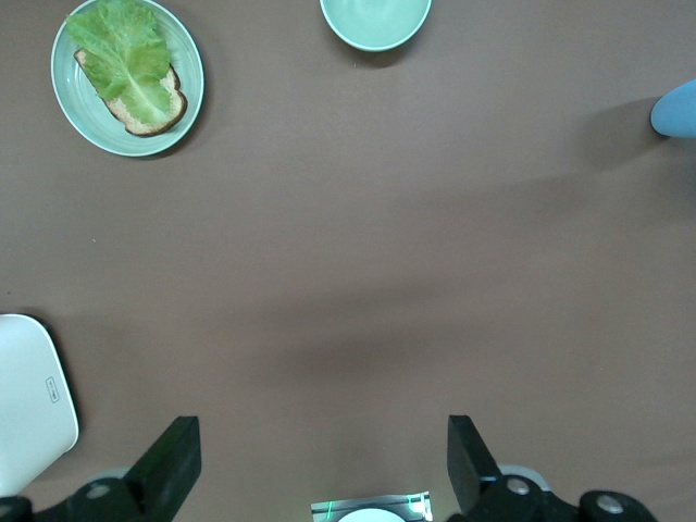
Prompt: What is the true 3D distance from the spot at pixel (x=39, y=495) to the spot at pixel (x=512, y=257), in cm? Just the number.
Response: 85.2

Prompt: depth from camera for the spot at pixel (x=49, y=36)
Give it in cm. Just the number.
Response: 56.0

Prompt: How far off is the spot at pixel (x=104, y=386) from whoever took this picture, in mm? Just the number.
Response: 657

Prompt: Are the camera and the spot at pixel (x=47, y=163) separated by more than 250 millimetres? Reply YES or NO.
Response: YES

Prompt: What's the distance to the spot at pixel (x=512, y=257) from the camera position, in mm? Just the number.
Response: 608

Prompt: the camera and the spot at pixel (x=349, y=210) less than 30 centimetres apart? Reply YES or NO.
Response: NO

